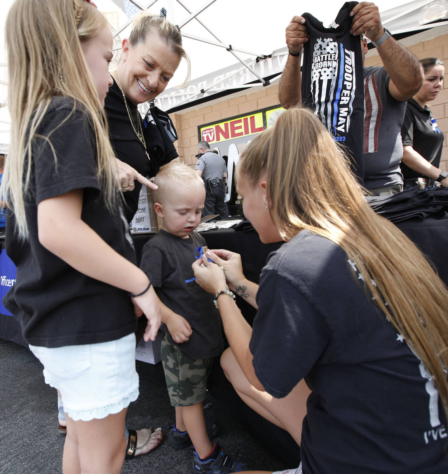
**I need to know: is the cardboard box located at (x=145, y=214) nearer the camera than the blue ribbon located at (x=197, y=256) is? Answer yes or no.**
no

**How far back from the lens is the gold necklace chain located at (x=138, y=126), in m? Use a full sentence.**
The gold necklace chain located at (x=138, y=126) has a depth from the camera of 1.3 meters.

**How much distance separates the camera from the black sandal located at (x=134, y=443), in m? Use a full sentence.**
Along the camera's viewing axis, the black sandal located at (x=134, y=443) is 1.3 meters out.

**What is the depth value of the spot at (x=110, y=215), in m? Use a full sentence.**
Relative to the camera, the spot at (x=110, y=215) sits at a depth of 0.9 meters.

